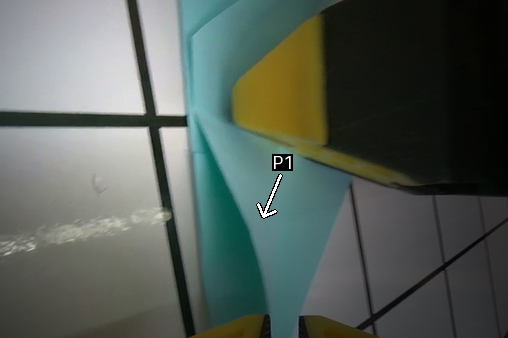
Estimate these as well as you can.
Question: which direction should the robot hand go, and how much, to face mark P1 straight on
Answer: left by 0.8 cm, up by 0.5 cm

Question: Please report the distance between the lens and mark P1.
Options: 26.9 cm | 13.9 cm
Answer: 13.9 cm

